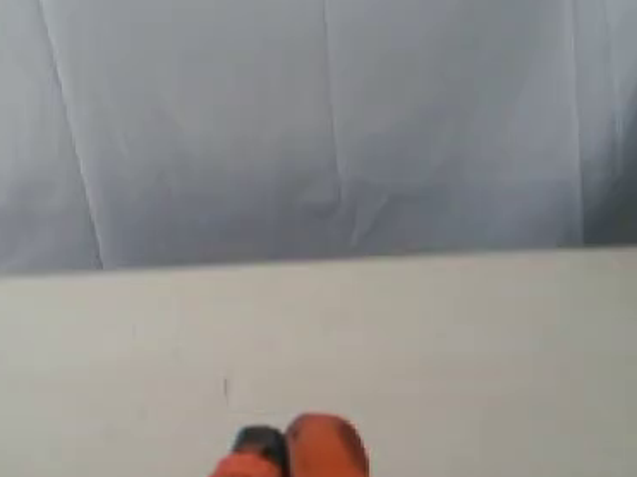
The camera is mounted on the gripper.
sensor-to-point at 306,299 distance: 649 millimeters
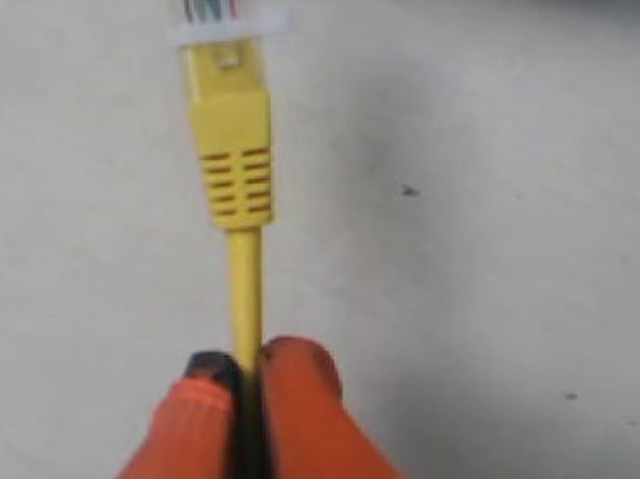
sensor-to-point at 231,282 distance: 114 millimeters
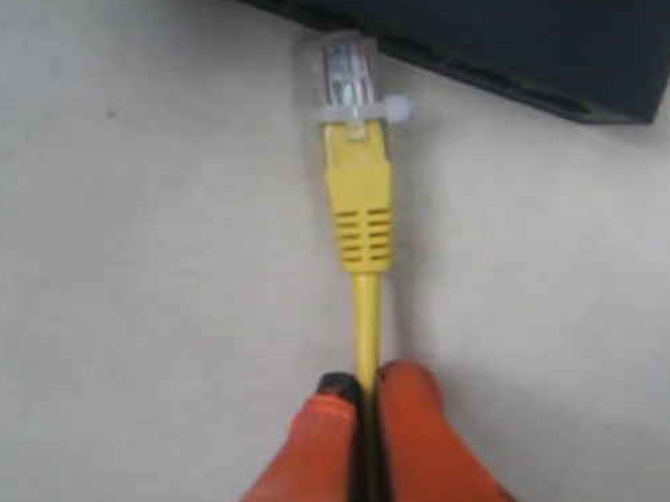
sensor-to-point at 106,303 distance: 126 millimeters
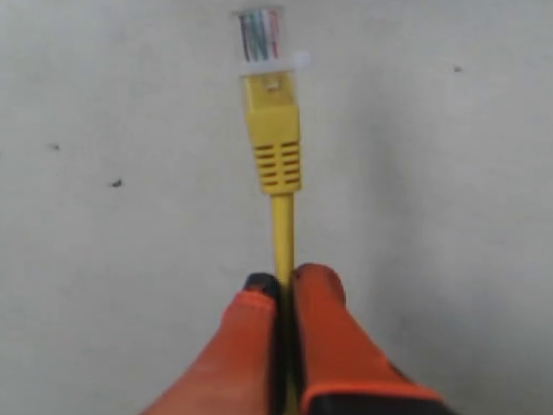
sensor-to-point at 462,17 distance: 149 millimeters
